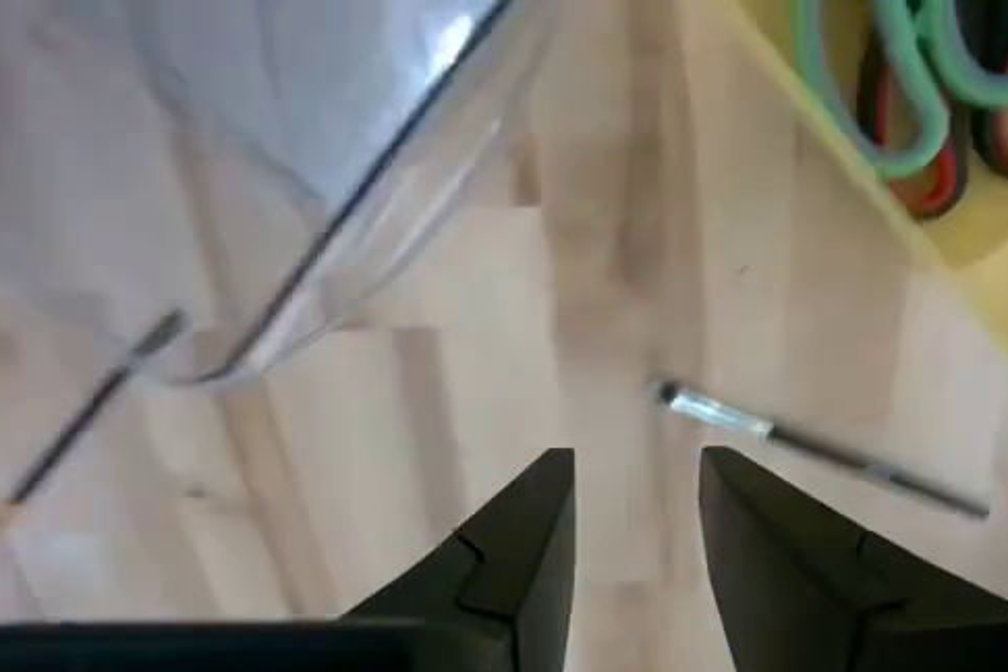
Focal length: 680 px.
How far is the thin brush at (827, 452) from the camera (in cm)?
29.6
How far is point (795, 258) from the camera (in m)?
0.247
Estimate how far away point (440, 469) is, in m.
0.289
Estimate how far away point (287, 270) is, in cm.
25.6
